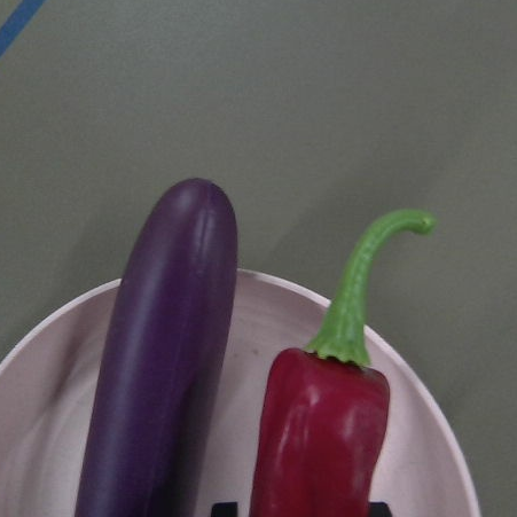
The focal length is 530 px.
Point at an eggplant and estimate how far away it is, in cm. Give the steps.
Position in the image: (172, 311)
Opposite edges: (106, 341), (221, 364)
Apparent size = √((221 - 106)² + (364 - 341)²) = 117 px
True size ≈ 3.9 cm
Distance from the camera = focal length · true size / apparent size = 530 · 3.9 / 117 = 17.7 cm
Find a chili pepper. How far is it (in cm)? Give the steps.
Position in the image: (327, 402)
Opposite edges: (282, 351), (381, 374)
Apparent size = √((381 - 282)² + (374 - 351)²) = 102 px
True size ≈ 2.5 cm
Distance from the camera = focal length · true size / apparent size = 530 · 2.5 / 102 = 13.0 cm
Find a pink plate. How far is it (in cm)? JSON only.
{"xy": [16, 462], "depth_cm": 22.1}
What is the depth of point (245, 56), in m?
0.247
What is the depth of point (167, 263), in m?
0.168
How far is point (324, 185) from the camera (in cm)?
23.4
